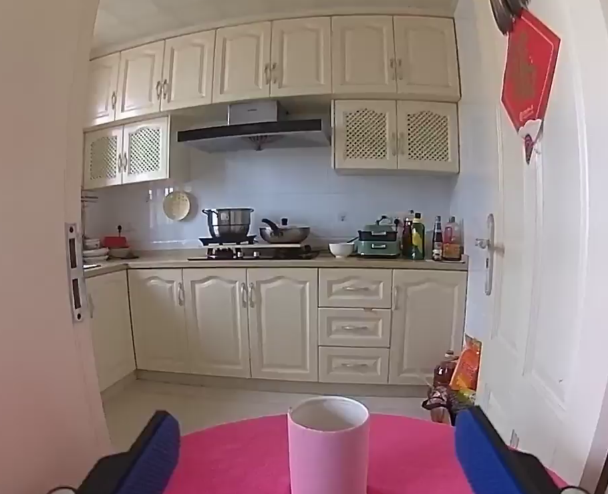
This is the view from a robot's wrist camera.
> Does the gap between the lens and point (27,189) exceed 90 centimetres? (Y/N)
N
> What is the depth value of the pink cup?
Close to 34 centimetres.
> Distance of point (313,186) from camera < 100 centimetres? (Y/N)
N
